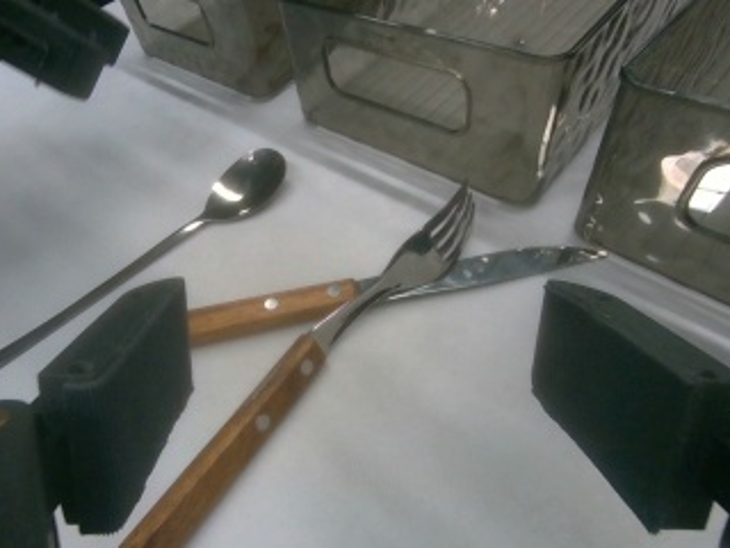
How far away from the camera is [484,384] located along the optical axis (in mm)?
191

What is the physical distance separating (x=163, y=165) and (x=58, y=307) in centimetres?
10.7

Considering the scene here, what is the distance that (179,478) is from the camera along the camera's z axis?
16.2 centimetres

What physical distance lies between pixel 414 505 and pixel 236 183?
0.177m

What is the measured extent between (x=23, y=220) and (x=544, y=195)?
0.289 metres

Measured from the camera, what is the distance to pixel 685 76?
0.244 metres

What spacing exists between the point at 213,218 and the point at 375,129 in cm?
9.8

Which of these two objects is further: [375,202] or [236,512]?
[375,202]

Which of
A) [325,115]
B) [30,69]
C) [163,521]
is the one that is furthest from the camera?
[325,115]

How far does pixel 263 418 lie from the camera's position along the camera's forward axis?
177mm

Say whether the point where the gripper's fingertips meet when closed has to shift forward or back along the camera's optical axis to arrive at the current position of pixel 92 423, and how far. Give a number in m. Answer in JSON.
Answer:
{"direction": "back", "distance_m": 0.050}

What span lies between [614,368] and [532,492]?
102 millimetres

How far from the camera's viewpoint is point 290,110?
315mm

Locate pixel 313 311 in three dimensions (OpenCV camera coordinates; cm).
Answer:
(-2.2, 1.6, 20.8)

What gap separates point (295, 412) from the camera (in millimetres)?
189

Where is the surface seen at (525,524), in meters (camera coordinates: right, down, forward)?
(0.050, 0.079, 0.161)

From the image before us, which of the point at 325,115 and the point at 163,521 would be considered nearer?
the point at 163,521

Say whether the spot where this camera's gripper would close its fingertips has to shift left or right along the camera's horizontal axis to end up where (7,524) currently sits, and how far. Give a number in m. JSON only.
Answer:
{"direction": "left", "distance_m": 0.031}

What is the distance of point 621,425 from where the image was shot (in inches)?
3.20

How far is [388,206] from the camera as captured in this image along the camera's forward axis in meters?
0.253

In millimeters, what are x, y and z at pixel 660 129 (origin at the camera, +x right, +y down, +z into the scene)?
(96, -47, 171)

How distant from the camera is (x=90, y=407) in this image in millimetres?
62

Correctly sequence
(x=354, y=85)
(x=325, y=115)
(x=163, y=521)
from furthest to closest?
(x=325, y=115)
(x=354, y=85)
(x=163, y=521)

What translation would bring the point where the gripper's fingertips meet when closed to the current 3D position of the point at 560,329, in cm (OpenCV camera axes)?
(3.8, 0.4, -1.7)

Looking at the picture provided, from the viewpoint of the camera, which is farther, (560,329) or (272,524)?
(272,524)

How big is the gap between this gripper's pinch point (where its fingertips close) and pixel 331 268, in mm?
120

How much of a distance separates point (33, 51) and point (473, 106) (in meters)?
0.174
